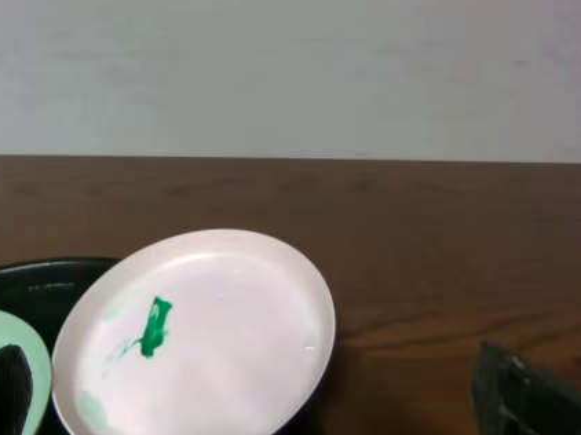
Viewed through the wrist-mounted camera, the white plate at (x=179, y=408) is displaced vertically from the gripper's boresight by 137 mm down.
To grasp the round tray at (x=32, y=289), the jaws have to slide left.
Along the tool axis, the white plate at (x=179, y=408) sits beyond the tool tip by 118 mm.
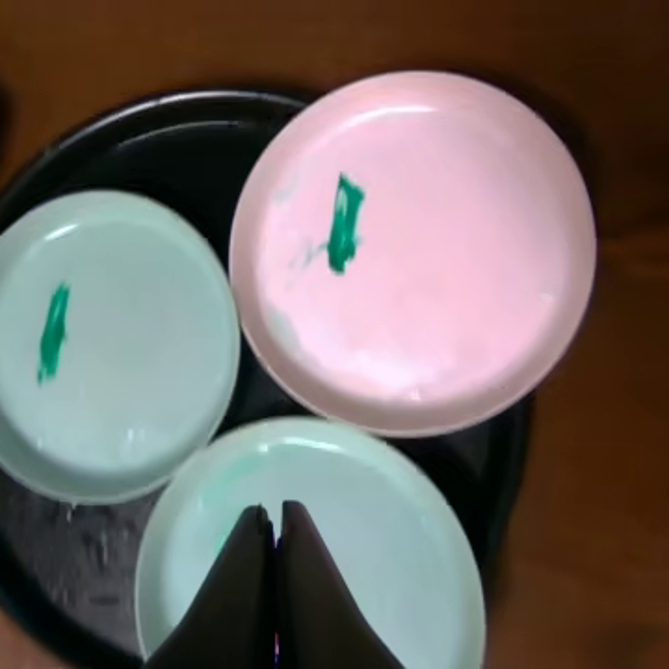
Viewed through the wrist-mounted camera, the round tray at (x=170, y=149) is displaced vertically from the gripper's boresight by 19 mm up.
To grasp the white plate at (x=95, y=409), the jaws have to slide left.
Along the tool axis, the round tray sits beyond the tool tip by 311 mm.
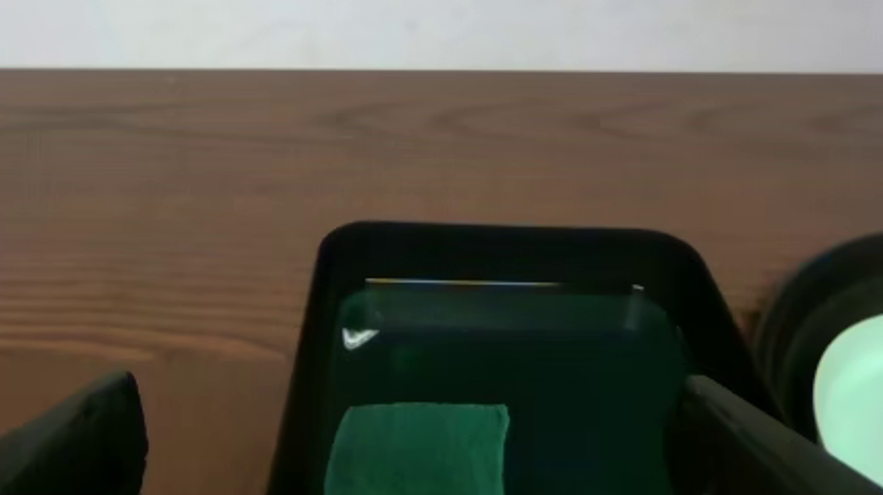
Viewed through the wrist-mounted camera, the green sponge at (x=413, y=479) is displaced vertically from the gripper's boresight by 130 mm down.
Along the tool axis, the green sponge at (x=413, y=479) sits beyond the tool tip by 93 mm.
